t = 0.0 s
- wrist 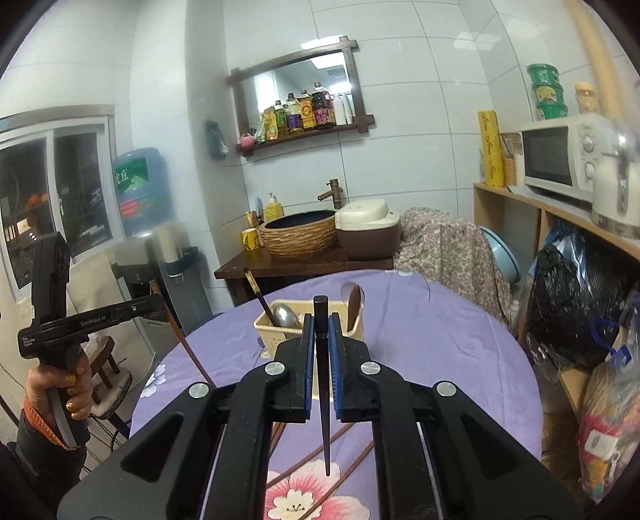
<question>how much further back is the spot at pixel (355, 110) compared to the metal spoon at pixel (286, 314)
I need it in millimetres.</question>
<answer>About 712 mm</answer>
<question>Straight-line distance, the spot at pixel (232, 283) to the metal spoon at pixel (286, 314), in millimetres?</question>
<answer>About 877 mm</answer>
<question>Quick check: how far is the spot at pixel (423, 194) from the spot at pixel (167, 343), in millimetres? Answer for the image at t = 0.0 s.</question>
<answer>About 1539 mm</answer>
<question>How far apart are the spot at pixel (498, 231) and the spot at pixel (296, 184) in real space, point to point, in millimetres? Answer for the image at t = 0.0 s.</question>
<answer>About 1167 mm</answer>
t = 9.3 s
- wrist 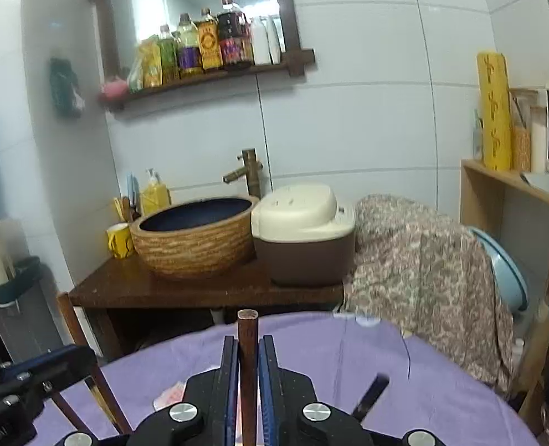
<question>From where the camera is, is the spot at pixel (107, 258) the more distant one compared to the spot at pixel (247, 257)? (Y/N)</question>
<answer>Y</answer>
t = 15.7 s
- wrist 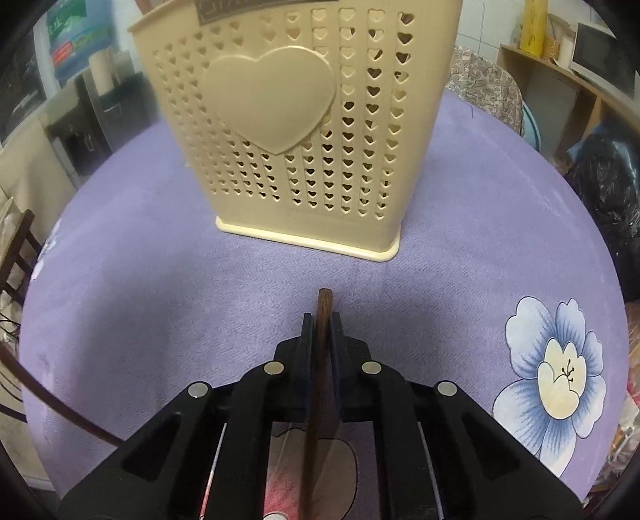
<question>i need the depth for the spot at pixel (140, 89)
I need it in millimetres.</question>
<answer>About 562 mm</answer>
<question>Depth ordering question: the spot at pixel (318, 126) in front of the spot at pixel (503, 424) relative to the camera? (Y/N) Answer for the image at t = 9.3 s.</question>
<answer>N</answer>
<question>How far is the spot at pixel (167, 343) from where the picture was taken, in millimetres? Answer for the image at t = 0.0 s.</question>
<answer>About 1041 mm</answer>
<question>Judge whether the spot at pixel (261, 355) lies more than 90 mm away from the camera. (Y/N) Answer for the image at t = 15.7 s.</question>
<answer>Y</answer>
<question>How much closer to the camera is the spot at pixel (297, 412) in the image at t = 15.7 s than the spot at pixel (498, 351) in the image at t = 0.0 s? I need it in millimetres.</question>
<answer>271 mm</answer>
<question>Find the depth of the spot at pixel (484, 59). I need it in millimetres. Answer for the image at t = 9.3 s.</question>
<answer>About 788 mm</answer>
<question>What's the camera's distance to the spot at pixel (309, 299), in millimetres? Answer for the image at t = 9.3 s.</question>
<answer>About 750 mm</answer>
